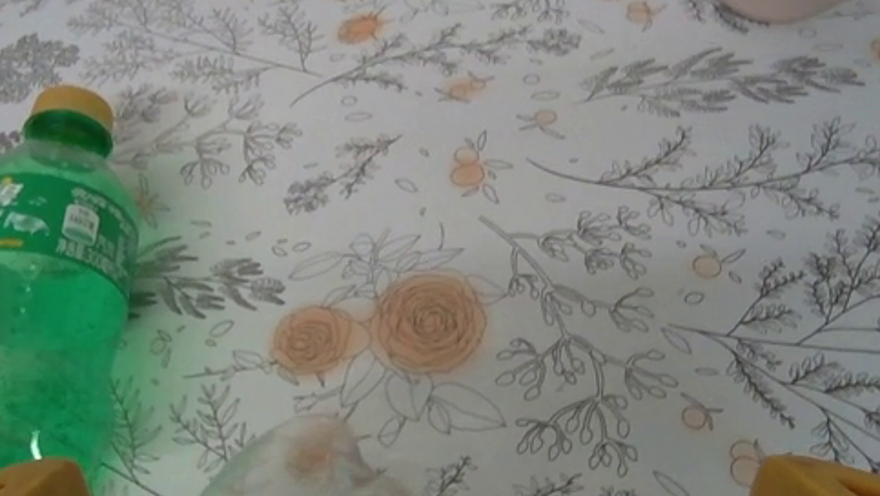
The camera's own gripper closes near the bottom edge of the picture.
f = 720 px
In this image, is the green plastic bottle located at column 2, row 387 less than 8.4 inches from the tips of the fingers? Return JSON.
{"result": true}
